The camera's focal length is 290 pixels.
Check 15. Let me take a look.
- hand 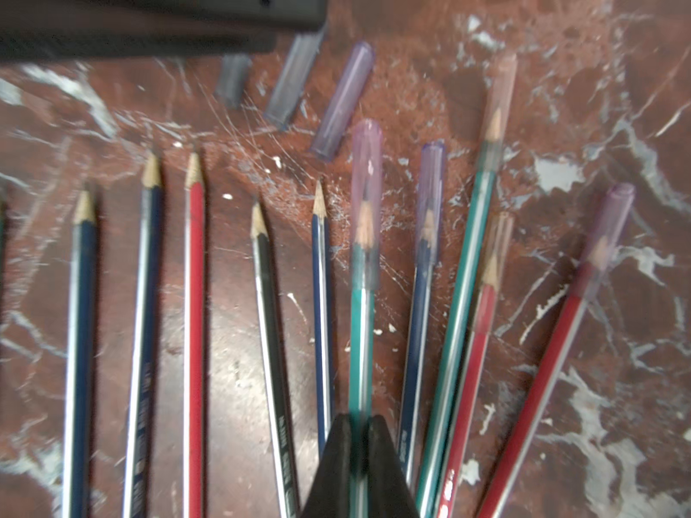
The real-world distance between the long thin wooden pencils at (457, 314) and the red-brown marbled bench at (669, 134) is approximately 4.6 inches.
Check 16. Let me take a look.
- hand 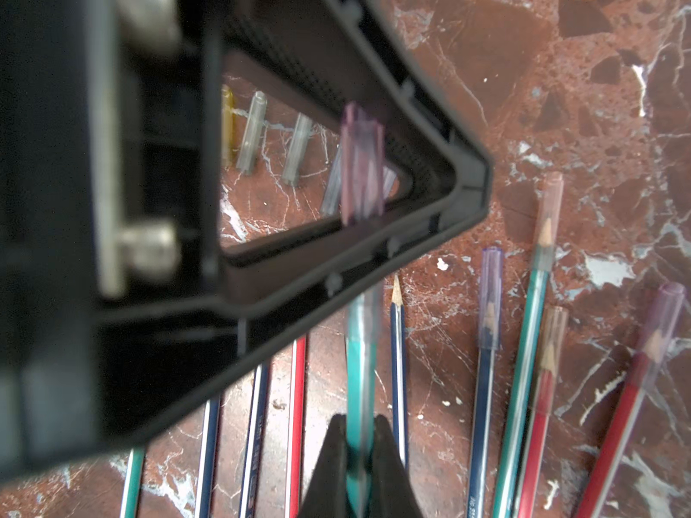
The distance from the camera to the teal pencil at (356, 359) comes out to 3.0 inches.
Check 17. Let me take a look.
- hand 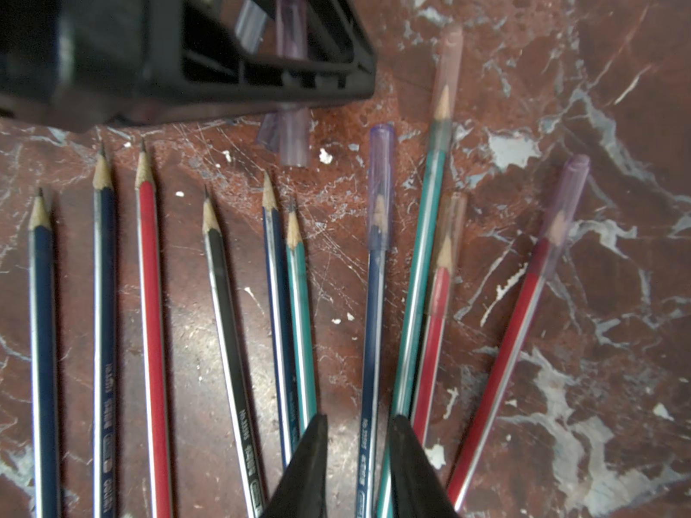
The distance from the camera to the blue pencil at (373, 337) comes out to 4.8 inches.
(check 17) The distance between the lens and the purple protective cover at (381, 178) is 4.7 inches.
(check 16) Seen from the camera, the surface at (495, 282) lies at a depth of 5.5 inches.
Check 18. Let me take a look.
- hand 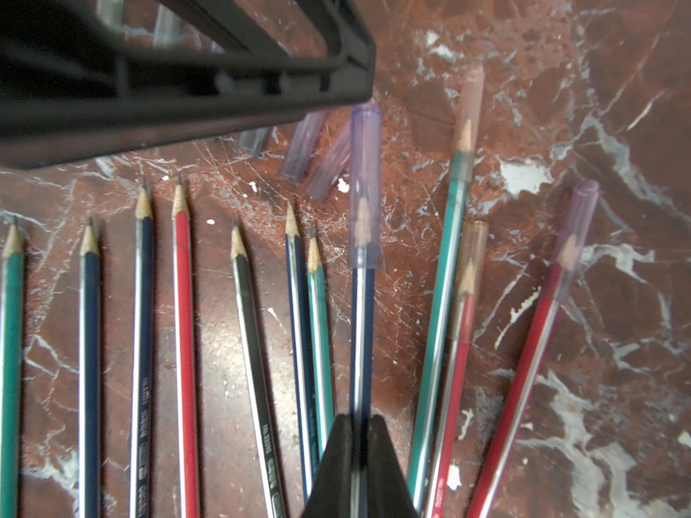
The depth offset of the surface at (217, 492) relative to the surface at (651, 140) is 0.8 inches.
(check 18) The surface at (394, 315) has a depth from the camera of 5.0 inches.
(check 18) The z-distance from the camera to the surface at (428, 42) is 5.1 inches.
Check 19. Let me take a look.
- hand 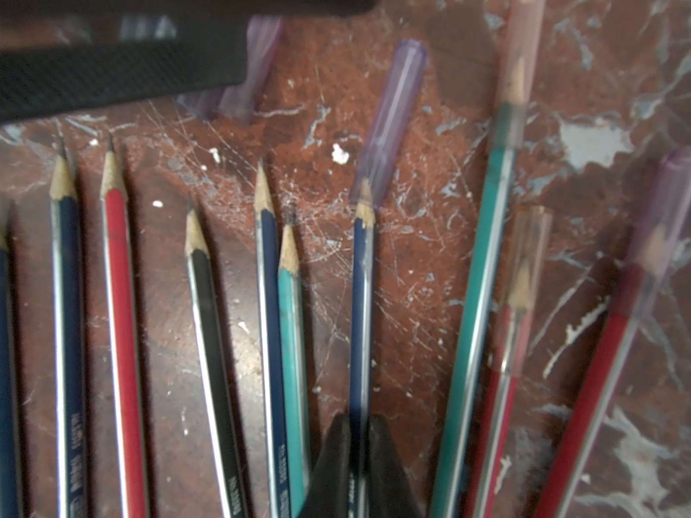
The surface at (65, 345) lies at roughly 4.0 inches from the camera.
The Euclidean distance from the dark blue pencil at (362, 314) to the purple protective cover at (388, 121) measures 2.3 inches.
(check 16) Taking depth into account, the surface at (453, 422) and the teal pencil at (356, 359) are 3.9 inches apart.
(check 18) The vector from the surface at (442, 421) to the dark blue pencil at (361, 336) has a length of 2.4 inches.
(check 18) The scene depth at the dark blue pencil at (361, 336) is 3.7 inches.
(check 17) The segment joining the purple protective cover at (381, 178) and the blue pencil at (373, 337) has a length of 2.4 inches.
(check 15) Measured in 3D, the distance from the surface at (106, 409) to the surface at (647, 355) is 9.2 inches.
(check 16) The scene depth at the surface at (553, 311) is 5.3 inches.
